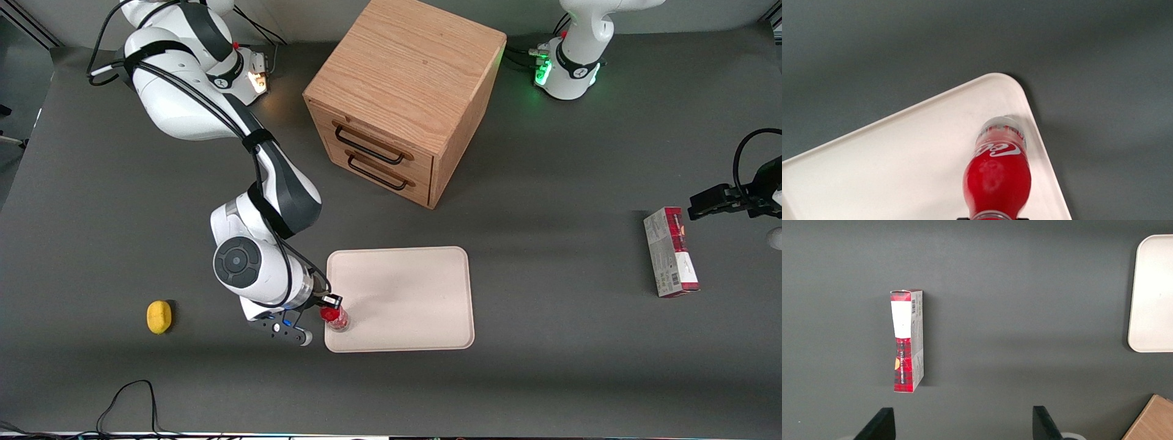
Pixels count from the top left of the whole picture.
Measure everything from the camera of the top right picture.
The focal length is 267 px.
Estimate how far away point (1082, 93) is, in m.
0.292
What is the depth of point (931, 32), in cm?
29.8
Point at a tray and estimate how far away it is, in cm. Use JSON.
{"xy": [886, 204], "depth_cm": 33.9}
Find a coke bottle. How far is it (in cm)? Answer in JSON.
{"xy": [996, 183], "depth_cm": 16.2}
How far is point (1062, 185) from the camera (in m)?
0.313
